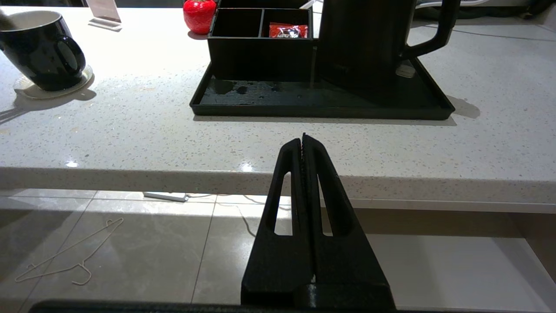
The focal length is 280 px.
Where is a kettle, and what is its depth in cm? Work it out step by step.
Location: (363, 49)
Opposite edges: (317, 44), (445, 44)
Apparent size = 445 - 317 = 128 px
True size ≈ 17.1 cm
Distance from the camera = focal length × true size / apparent size = 280 × 17.1 / 128 = 37.4 cm
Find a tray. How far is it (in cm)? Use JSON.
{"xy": [412, 100], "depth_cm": 38.0}
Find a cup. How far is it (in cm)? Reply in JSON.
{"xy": [39, 47], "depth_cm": 37.7}
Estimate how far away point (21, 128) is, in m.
0.36
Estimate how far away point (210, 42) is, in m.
0.41
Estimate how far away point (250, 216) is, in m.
1.16
